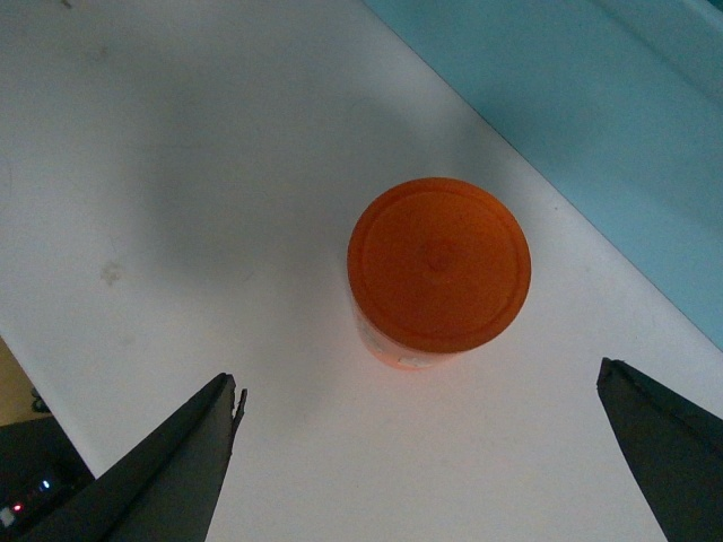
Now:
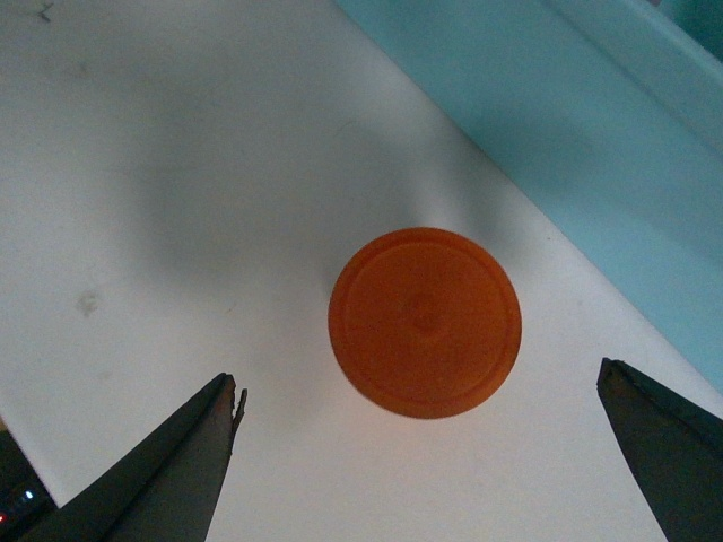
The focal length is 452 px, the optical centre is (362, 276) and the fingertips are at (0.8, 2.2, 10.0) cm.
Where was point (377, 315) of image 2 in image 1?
[394, 258]
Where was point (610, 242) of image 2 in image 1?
[616, 212]
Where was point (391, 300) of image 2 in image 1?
[407, 244]
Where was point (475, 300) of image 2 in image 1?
[485, 243]
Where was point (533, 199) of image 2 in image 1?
[540, 170]
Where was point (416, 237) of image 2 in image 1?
[431, 186]
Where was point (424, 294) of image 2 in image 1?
[438, 238]
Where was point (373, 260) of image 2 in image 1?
[389, 206]
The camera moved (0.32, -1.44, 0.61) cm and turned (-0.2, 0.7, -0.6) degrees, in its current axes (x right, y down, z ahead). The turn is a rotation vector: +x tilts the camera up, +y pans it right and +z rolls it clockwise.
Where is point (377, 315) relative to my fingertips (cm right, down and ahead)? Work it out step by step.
Same point in image 1: (394, 258)
Lens distortion: small
Corrected for the turn = (394, 258) rotated by (0.2, -0.7, 0.6) degrees = (389, 257)
Parallax in y = 257 - 315 = -58 px
Pixels from centre = 257 - 276 = -19 px
Depth = (focal length * move down - pixels from centre * move ahead) / parallax = (452 * (-1.44) - (-19) * 0.61) / (-58) = (-650.88 - (-11.59)) / (-58) = -639.29 / (-58) = 11.0 cm
Right of the camera = (x - centre x) * depth / focal length = (377 - 362) * 11.0 / 452 = 0.4 cm
Down from the camera = (y - centre y) * depth / focal length = (315 - 276) * 11.0 / 452 = 0.9 cm
Offset = (right, down, depth) - fingertips = (0.4, 0.9, 11.0) - (0.8, 2.2, 10.0) = (-0.4, -1.3, 1.0) cm
Between the fingers? maybe
